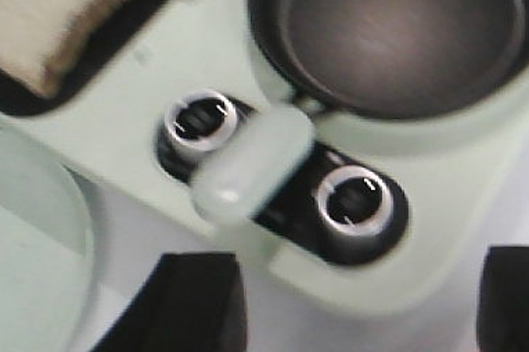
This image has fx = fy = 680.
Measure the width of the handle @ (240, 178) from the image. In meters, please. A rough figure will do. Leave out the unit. 0.03
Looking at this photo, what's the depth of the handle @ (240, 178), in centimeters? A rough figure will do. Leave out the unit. 28
